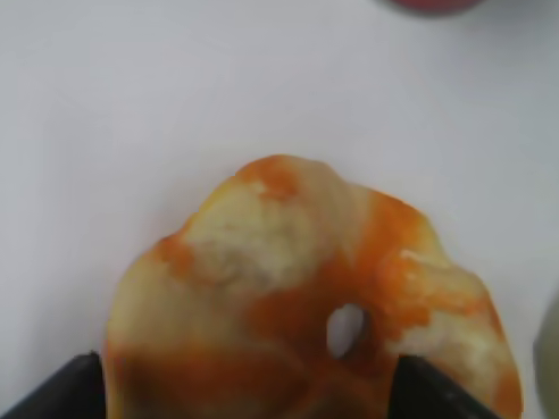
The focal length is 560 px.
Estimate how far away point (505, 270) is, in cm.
15.7
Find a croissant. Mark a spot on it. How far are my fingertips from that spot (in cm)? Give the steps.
Where the fingertips would meet: at (248, 401), depth: about 12.0 cm
Croissant: at (305, 336), depth: about 12.4 cm
Ahead = object depth - fingertip depth = 12.4 - 12.0 = 0.4 cm
Right of the fingertips: about 1.3 cm
Down from the fingertips: about -1.3 cm
Distance = sqrt(ahead^2 + right^2 + down^2) = sqrt(0.4^2 + 1.3^2 + (-1.3)^2) = 1.9 cm
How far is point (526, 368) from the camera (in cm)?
16.0
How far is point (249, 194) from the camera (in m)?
0.124
